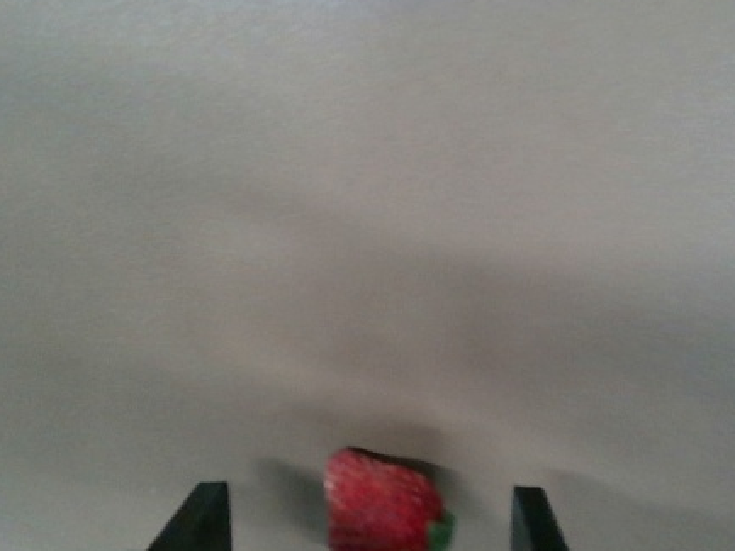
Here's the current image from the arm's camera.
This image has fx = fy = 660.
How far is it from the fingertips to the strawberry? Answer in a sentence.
From the fingertips, the distance to the strawberry comes to 0.8 cm.
